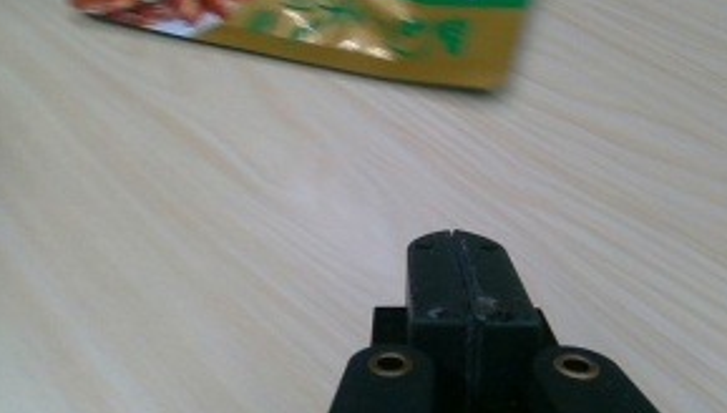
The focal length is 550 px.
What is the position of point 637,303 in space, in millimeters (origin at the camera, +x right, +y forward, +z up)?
(99, 188, -35)

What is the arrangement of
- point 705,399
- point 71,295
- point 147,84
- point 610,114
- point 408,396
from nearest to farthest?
point 408,396 → point 705,399 → point 71,295 → point 610,114 → point 147,84

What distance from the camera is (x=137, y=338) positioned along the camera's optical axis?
0.643ft

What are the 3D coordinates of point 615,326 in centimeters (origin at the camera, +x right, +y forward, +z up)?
(8.8, 18.4, -4.2)

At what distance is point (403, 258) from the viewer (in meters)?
0.206

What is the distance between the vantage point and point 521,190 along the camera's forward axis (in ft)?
0.722

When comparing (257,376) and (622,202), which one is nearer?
(257,376)

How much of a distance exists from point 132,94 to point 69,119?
0.030 meters

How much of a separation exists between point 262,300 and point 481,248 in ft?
0.392

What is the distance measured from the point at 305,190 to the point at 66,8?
0.619ft

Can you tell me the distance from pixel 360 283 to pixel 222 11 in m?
0.170

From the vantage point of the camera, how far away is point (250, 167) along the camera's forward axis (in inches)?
9.33

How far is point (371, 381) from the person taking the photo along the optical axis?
0.220ft

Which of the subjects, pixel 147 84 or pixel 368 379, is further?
pixel 147 84

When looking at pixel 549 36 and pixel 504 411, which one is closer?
pixel 504 411

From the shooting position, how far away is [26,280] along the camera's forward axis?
0.213 m

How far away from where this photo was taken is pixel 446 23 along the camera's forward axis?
0.273m

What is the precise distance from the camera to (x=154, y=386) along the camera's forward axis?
7.29 inches

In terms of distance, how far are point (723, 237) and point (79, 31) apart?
0.320 metres

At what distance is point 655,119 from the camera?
0.777 ft

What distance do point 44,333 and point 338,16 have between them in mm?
193

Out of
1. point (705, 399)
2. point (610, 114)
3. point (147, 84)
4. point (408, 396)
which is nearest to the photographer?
point (408, 396)

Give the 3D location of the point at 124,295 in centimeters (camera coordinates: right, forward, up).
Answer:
(-8.8, 20.6, -3.3)
